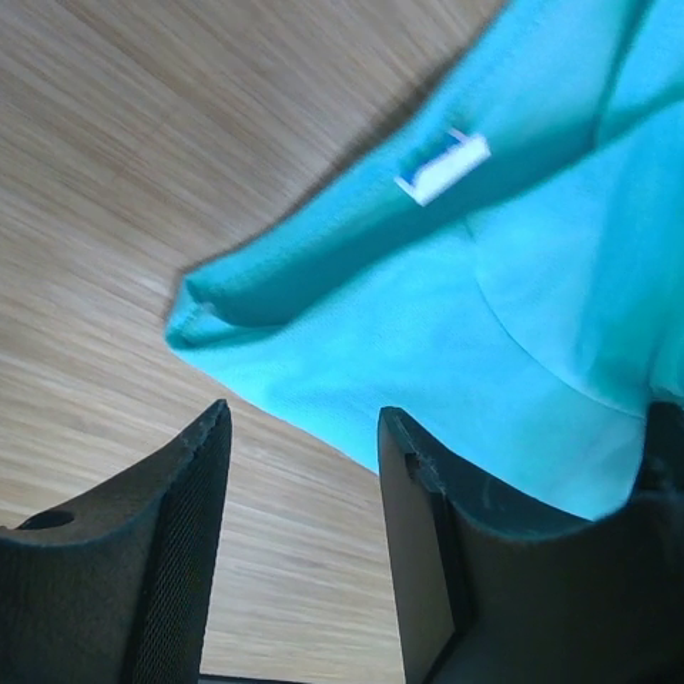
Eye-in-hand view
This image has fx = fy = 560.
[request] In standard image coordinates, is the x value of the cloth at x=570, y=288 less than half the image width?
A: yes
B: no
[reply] B
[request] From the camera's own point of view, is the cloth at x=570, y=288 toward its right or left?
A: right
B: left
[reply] A
